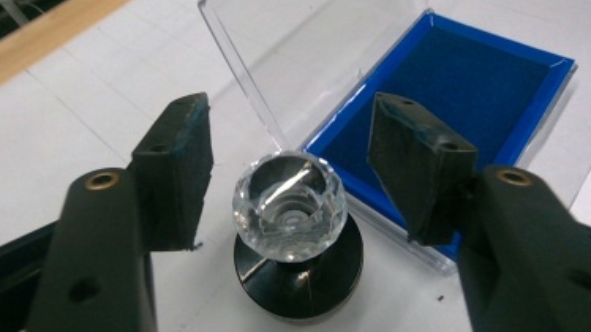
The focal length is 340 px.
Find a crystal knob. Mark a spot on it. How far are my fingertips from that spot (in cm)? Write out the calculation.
Where the fingertips would meet: at (289, 127), depth ≈ 10.8 cm
Crystal knob: at (302, 231), depth ≈ 9.9 cm
Ahead = object depth - fingertip depth = 9.9 - 10.8 = -0.9 cm
Right of the fingertips ≈ 0.4 cm
Down from the fingertips ≈ 3.0 cm
Straight-line distance = √(ahead² + right² + down²) = √((-0.9)² + 0.4² + 3.0²) = 3.2 cm
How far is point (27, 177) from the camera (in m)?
0.206
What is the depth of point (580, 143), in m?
0.171
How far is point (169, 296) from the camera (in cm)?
15.6
